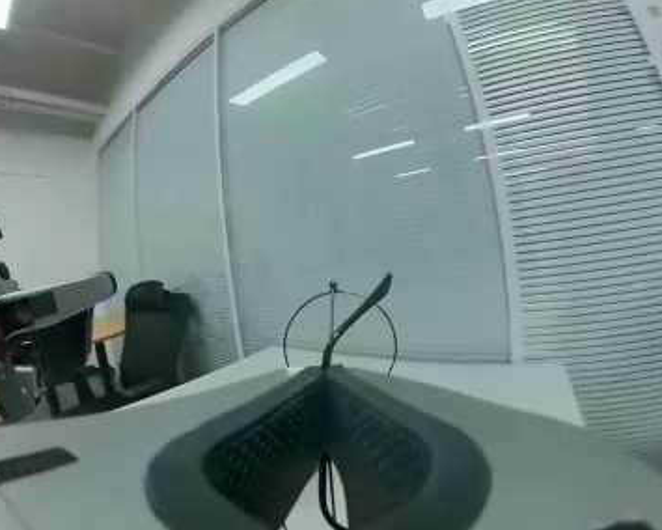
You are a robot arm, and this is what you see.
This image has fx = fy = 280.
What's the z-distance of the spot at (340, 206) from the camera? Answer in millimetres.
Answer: 922 millimetres.
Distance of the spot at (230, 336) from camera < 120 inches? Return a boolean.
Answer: True
